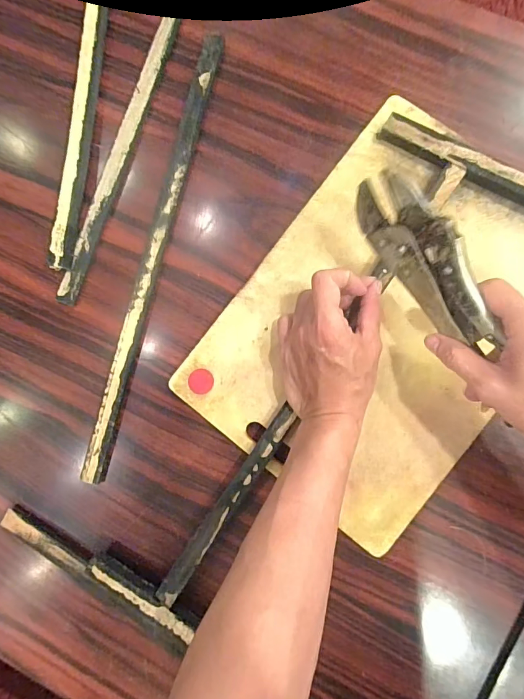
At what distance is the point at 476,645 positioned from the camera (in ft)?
1.174

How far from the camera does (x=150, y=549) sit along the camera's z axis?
1.257ft

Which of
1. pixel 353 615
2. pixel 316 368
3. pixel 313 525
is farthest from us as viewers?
pixel 353 615

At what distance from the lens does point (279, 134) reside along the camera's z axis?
0.396 m

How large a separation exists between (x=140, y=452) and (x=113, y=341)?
114 millimetres

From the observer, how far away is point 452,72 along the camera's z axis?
0.384 m

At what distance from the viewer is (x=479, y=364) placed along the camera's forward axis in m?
0.279

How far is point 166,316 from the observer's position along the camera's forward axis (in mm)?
394

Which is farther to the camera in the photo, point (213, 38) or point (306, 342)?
point (213, 38)

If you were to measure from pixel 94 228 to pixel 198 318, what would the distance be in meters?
0.140

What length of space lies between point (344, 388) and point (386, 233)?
0.406ft

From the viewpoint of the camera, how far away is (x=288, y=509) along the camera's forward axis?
255 millimetres

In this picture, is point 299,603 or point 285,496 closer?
point 299,603

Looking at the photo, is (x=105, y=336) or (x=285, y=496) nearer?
(x=285, y=496)

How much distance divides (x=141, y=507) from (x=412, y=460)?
0.861ft

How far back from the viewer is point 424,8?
38.9cm

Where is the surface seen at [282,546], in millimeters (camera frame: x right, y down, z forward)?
(12, 117, 236)

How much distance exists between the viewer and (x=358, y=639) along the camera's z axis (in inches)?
14.58

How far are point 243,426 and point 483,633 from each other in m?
0.284

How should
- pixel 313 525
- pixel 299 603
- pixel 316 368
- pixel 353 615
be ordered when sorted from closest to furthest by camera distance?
pixel 299 603
pixel 313 525
pixel 316 368
pixel 353 615

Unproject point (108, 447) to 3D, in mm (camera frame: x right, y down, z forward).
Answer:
(-151, 97, 391)

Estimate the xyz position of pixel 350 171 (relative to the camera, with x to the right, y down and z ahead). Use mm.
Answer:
(84, -169, 377)

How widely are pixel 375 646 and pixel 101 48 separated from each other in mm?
649
